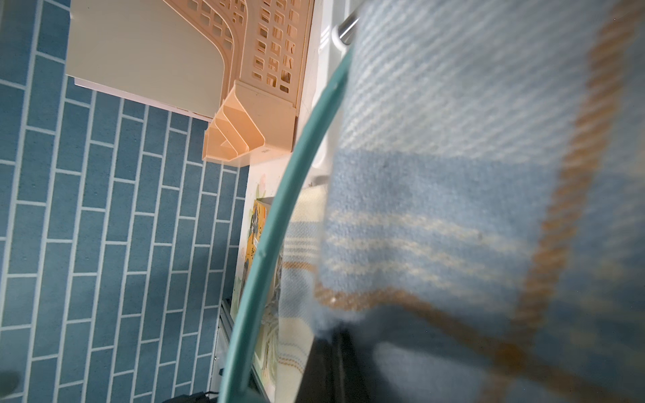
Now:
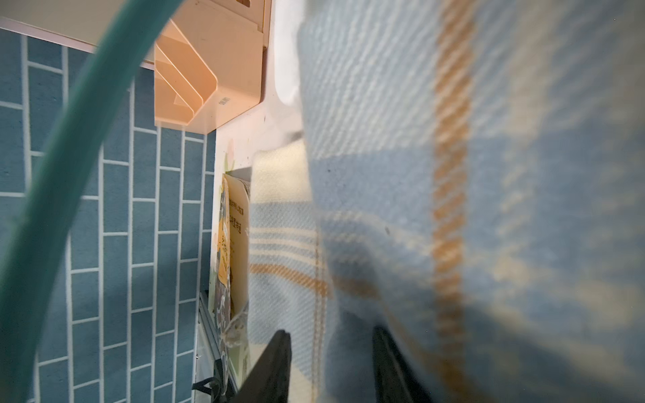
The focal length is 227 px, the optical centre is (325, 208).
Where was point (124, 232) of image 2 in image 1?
[169, 243]
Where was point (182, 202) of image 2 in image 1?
[216, 221]
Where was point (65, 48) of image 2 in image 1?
[147, 106]
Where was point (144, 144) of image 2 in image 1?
[192, 174]
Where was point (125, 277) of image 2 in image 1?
[165, 281]
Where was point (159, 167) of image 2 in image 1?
[201, 192]
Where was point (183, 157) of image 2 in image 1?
[220, 185]
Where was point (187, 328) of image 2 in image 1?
[208, 332]
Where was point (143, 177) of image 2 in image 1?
[188, 200]
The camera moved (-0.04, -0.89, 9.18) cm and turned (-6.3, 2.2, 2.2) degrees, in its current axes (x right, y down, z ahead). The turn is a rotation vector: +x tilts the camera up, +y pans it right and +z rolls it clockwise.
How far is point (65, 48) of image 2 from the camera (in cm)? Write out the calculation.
In image 1: (147, 106)
Lens distortion: small, but non-square pixels can throw off triangulation
Depth by eye ≈ 36.7 cm
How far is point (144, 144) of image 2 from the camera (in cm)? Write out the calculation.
In image 1: (192, 174)
Lens distortion: small
With the camera's turn undone = (192, 174) rotated by (6.3, -2.2, -2.2) degrees = (175, 152)
Shift in x = 175 − 144 = 31 px
Pixels from centre = 175 − 325 = -150 px
Depth = (focal length × move right − pixels from centre × move ahead) ÷ shift = (227 × (-0.04) − (-150) × 9.18) ÷ 31 = (-9.08 − (-1377)) ÷ 31 = 1367.92 ÷ 31 = 44.1 cm
